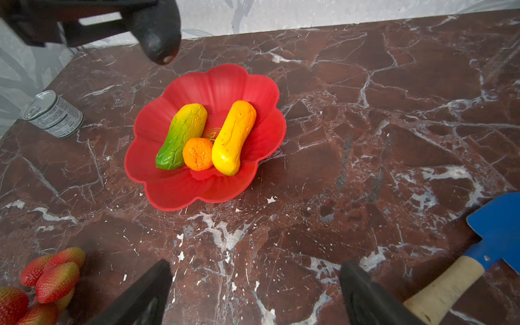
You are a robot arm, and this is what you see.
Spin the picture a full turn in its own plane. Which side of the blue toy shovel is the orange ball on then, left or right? left
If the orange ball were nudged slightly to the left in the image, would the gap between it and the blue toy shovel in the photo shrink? no
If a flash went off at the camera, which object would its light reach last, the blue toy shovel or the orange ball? the orange ball
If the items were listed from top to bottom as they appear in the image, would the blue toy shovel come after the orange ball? yes
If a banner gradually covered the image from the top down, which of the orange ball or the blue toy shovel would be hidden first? the orange ball
